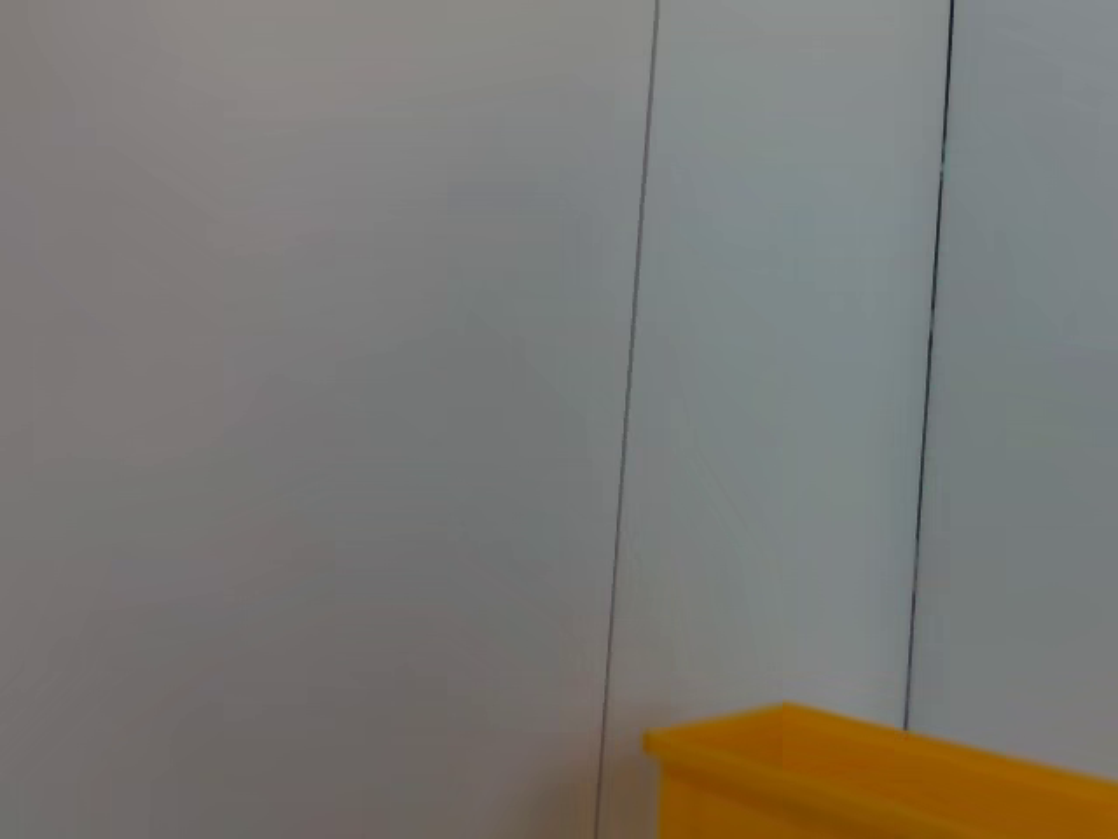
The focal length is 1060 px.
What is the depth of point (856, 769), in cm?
58.5
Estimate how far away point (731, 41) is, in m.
0.679
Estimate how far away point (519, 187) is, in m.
0.546
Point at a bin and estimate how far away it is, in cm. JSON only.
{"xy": [731, 761], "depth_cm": 49.2}
